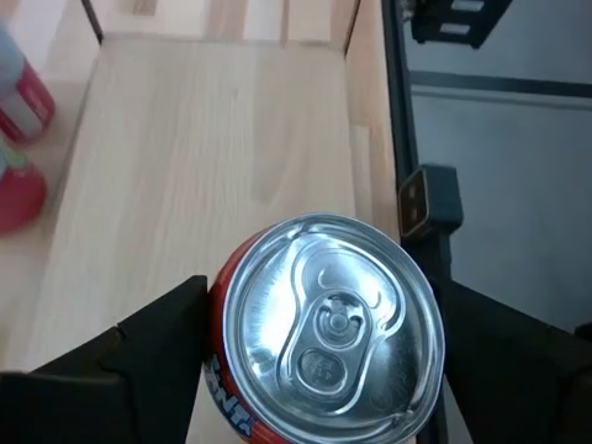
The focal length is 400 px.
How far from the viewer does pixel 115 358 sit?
62mm

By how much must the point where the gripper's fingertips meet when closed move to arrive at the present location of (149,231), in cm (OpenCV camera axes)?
(-10.2, -1.5, 14.8)

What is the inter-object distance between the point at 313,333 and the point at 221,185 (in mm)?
199

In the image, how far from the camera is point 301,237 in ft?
0.34

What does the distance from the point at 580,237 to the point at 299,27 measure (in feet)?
4.40

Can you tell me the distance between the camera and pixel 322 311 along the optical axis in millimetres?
98

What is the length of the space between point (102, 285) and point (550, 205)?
1514 mm

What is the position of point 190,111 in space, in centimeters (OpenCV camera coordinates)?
(-8.1, -8.4, 30.3)

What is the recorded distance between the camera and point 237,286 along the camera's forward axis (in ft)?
0.31

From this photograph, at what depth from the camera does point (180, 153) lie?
0.28 metres

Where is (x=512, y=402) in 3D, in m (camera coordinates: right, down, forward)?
(0.039, 0.032, 0.072)

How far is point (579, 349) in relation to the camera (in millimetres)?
67

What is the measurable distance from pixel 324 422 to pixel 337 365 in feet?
0.04

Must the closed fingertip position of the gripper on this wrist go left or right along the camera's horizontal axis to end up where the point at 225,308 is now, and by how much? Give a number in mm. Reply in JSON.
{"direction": "left", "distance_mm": 23}

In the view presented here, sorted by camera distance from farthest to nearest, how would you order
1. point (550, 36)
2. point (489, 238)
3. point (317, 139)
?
point (550, 36)
point (489, 238)
point (317, 139)

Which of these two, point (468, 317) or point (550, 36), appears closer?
point (468, 317)

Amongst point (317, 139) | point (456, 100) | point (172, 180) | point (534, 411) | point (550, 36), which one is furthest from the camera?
point (550, 36)

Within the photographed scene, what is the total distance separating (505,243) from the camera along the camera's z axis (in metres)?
1.30

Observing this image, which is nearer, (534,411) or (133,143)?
(534,411)

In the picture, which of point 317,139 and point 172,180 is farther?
point 317,139

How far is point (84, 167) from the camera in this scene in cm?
26.9

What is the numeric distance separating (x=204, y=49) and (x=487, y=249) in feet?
3.91

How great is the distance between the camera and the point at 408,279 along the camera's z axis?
10.5 cm

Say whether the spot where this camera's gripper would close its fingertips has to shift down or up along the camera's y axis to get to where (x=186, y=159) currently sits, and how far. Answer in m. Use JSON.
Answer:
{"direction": "up", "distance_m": 0.065}

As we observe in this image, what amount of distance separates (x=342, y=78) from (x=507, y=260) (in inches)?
45.37

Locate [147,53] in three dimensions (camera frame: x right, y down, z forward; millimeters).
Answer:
(-122, -138, 324)

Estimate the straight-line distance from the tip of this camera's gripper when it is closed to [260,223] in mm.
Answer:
165
